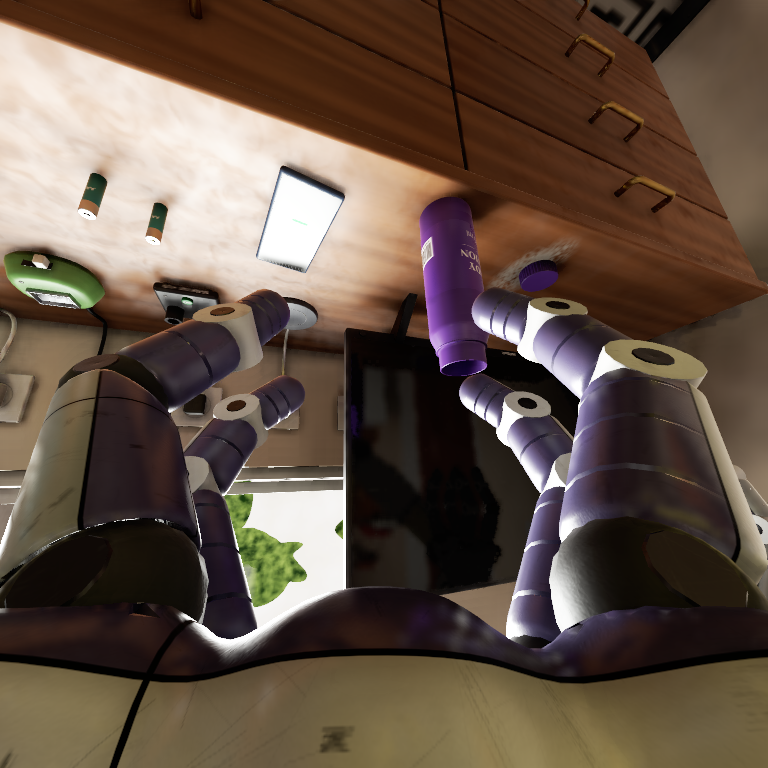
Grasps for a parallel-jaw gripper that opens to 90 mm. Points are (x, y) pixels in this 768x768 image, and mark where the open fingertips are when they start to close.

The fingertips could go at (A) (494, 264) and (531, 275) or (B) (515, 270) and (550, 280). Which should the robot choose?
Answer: B

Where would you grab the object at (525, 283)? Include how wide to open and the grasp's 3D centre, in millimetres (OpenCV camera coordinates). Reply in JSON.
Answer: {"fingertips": [[512, 281], [564, 263]], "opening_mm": 75, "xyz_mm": [244, -176, 491]}

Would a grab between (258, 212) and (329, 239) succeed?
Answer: Yes

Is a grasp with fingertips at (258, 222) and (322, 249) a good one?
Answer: Yes

